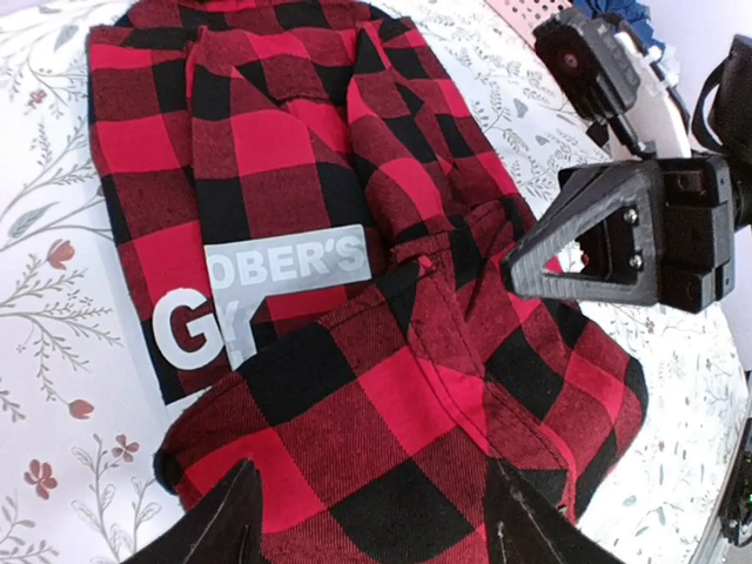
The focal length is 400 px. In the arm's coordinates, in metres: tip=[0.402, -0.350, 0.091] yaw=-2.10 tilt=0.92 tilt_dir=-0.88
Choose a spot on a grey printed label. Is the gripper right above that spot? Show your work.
Grey printed label: at (288, 264)
Going straight down, the gripper lands at: (319, 465)
Gap right in the image ~ -0.011 m
Gap up in the image ~ 0.088 m
Image right, in the arm's axes = (cos(yaw), sin(yaw)) = (cos(-2.10), sin(-2.10)) = (-0.505, -0.863)
Image up, in the arm's axes = (-sin(yaw), cos(yaw)) = (0.863, -0.505)
Move = gap right * image right + gap up * image up = -0.011 * (-0.505, -0.863) + 0.088 * (0.863, -0.505) = (0.081, -0.035) m
Target = tip + move = (0.402, -0.350) + (0.081, -0.035) = (0.483, -0.385) m
Length of the move = sqrt(0.081**2 + (-0.035)**2) = 0.088 m
Lined up (within 0.02 m)? 0.088 >= 0.02, so no
